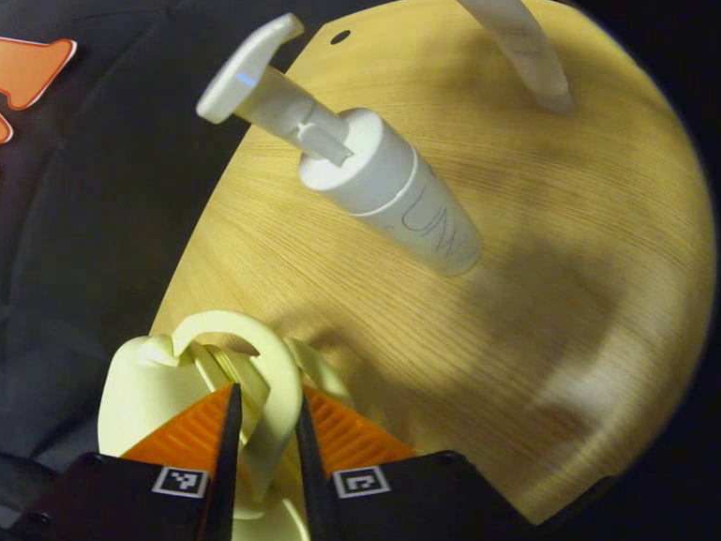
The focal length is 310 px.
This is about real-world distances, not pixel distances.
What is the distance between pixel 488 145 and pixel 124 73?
0.494 metres

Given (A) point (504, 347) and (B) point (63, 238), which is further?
(B) point (63, 238)

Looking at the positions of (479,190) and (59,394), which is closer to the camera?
(479,190)

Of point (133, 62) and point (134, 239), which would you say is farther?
point (134, 239)

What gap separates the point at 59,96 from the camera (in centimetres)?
19.5

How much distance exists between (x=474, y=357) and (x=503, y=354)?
0.95 inches

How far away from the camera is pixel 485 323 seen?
0.218 m

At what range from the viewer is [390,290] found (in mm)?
275

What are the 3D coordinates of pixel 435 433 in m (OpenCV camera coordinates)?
(0.072, 0.144, 0.206)

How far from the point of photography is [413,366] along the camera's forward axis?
239mm

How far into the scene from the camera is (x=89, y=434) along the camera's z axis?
17.17 inches

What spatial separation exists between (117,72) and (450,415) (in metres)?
0.618

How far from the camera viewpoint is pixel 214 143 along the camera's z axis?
454 mm

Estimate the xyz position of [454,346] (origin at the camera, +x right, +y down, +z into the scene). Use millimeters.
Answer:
(78, 66, 227)

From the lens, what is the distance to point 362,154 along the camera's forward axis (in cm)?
11.3

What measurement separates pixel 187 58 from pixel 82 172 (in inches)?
11.24

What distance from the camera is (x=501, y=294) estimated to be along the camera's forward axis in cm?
21.7
